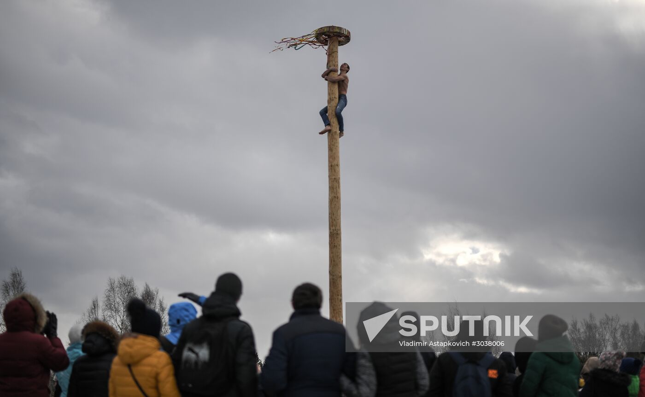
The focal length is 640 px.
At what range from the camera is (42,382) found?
6.72 metres

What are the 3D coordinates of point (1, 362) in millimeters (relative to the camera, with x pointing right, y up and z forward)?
(-3247, -1655, 6516)

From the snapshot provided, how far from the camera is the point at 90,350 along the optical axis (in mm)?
6270

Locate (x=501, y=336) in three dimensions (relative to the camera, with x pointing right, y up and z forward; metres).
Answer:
(2.90, -2.23, 10.41)

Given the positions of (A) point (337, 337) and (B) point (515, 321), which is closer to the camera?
(A) point (337, 337)

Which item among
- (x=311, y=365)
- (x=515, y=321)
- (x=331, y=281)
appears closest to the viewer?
(x=311, y=365)

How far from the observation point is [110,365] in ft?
20.9

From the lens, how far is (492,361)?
20.4 feet

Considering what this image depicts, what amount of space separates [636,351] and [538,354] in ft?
11.3

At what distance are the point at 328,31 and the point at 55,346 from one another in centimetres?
818

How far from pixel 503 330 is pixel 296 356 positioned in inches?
222

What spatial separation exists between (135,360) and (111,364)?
2.30ft

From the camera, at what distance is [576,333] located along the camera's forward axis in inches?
1797

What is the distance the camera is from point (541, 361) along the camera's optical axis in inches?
251

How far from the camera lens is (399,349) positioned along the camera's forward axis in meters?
5.63

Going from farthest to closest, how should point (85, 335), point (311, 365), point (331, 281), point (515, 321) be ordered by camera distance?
point (331, 281), point (515, 321), point (85, 335), point (311, 365)

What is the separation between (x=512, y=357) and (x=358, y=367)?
11.0 feet

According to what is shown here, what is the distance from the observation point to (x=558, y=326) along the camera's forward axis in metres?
6.47

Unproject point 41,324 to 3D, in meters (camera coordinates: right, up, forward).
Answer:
(-2.92, -1.31, 6.70)

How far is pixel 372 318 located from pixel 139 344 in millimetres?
1994

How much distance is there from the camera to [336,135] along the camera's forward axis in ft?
41.1

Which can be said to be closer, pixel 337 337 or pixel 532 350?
pixel 337 337

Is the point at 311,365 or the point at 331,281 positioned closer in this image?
the point at 311,365
